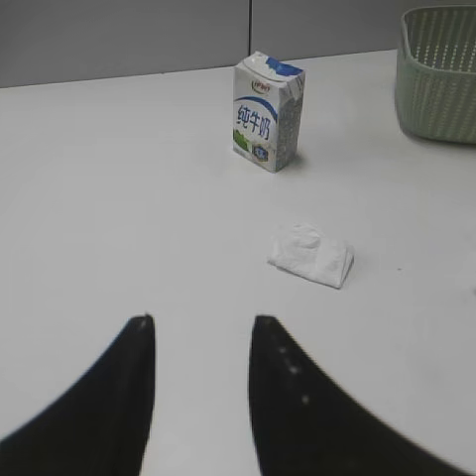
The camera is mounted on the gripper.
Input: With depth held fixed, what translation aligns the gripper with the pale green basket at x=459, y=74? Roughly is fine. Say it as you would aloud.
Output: right twenty-four centimetres; up four centimetres
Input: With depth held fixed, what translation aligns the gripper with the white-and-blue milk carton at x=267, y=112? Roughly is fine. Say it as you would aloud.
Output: right seven centimetres; up zero centimetres
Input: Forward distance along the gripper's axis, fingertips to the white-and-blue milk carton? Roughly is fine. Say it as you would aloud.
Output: thirty-seven centimetres
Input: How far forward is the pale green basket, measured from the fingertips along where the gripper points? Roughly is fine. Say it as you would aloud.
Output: thirty-seven centimetres
